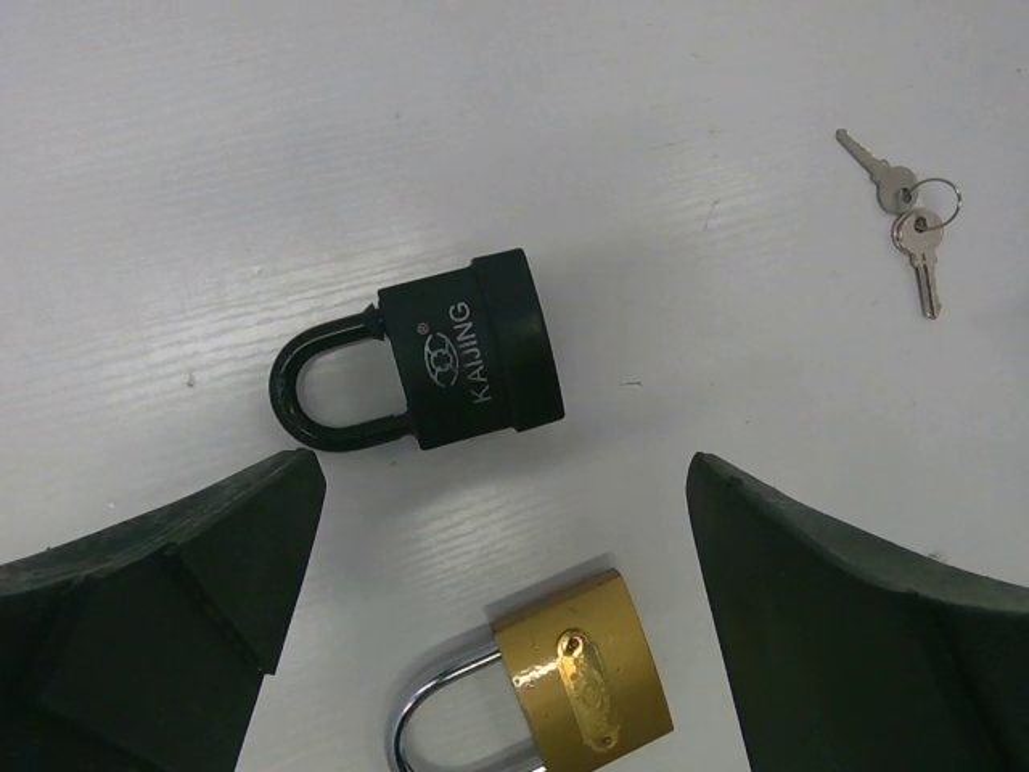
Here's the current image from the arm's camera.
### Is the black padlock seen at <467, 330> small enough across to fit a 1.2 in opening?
no

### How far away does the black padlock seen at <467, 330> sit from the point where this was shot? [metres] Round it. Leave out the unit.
0.19

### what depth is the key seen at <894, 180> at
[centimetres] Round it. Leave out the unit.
25

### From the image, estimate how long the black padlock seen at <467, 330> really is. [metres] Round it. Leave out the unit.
0.09

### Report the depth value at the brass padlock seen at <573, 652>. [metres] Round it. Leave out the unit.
0.22

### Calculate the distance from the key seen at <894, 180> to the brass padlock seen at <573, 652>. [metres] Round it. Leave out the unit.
0.22

